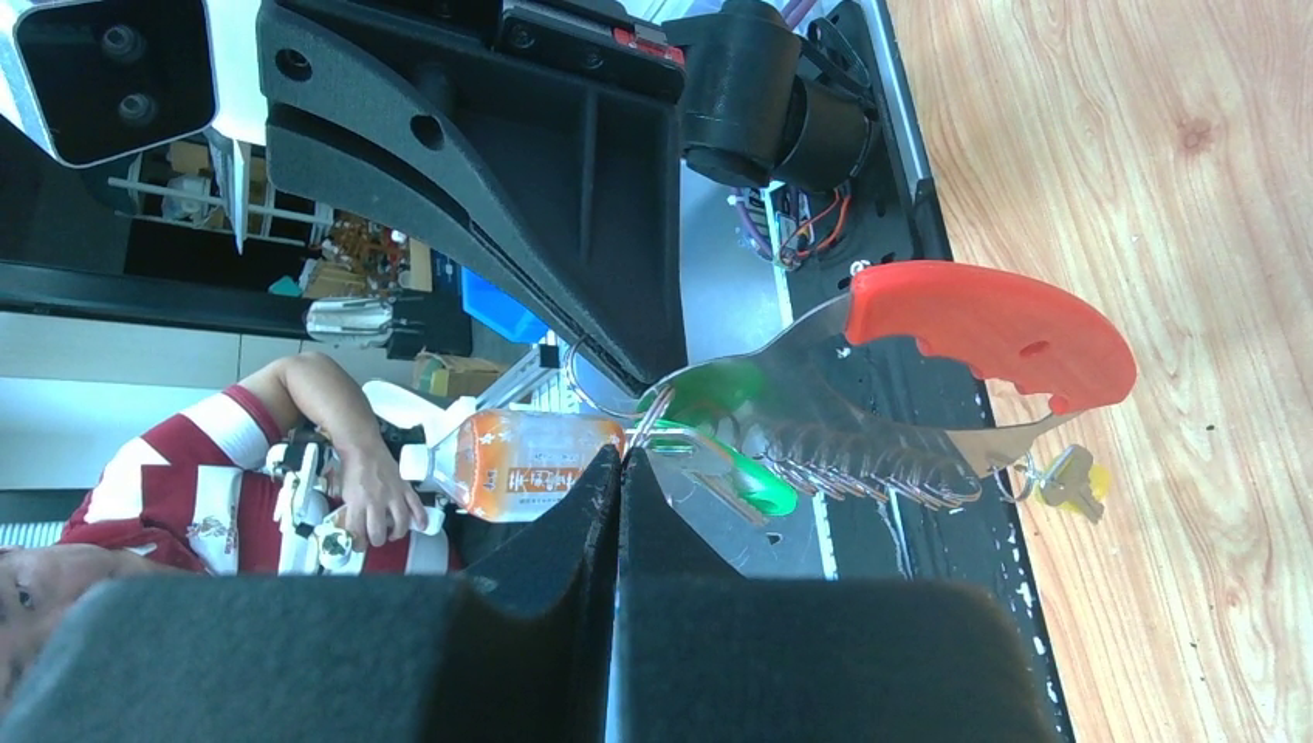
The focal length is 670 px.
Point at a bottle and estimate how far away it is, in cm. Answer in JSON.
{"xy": [508, 463], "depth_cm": 57.3}
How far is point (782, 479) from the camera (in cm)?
16.4
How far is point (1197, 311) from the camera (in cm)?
27.0
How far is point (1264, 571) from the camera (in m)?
0.245
